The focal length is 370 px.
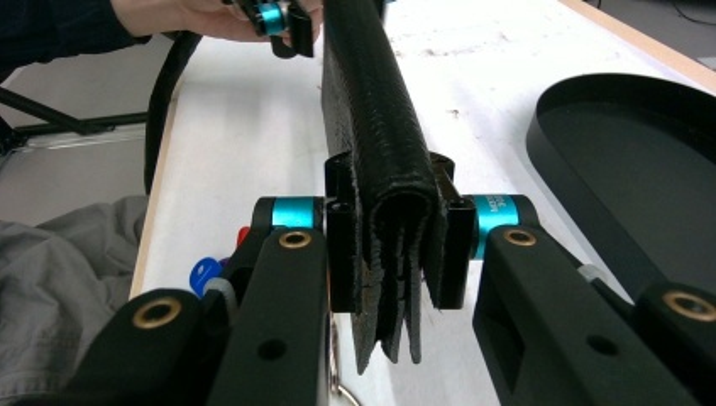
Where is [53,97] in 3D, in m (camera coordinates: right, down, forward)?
(-1.219, -0.424, 1.457)

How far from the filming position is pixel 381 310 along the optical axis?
98 mm

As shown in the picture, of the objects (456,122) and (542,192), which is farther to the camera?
(456,122)

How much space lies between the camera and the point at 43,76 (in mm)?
1576

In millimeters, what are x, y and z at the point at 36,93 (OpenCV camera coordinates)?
(-1307, -444, 1481)

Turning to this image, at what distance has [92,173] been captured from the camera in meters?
1.169

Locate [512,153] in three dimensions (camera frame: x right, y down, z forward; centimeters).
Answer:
(12.5, -4.0, 29.7)

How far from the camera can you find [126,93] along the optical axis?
4.814 feet

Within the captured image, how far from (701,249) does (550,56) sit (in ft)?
0.857

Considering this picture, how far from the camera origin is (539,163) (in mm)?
276

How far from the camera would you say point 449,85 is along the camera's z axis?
1.219 ft

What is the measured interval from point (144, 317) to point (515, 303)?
0.060 m

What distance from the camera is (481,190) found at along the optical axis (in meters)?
0.270

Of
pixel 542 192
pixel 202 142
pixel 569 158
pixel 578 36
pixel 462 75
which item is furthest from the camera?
pixel 578 36

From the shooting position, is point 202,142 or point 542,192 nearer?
point 542,192

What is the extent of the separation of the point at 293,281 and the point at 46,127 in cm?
168.6

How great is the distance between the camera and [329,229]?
0.086 metres

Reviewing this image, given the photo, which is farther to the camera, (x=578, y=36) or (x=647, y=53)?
(x=578, y=36)

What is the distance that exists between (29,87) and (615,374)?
6.870ft

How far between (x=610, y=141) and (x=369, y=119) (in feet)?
0.947

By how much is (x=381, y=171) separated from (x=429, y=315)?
0.143 m

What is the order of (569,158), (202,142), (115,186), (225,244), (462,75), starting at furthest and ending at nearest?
(115,186) → (462,75) → (202,142) → (569,158) → (225,244)

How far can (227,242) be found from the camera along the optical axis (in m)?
0.246
